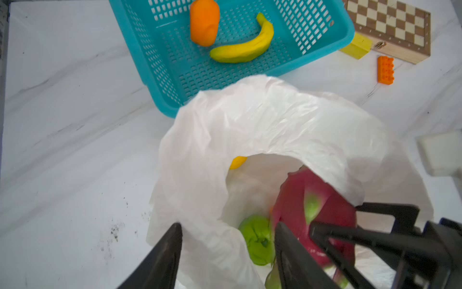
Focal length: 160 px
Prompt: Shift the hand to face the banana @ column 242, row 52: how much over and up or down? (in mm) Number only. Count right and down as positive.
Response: (+33, -89)

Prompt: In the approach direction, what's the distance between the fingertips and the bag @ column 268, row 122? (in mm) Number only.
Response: 74

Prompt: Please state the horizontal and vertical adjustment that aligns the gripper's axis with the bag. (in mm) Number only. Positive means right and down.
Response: (+37, -36)

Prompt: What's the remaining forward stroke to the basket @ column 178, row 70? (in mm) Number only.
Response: 302

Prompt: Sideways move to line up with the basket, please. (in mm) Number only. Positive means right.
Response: -99

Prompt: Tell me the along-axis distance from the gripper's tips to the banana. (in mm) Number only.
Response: 305

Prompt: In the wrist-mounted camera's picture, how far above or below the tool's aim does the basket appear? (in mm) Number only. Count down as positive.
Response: -58

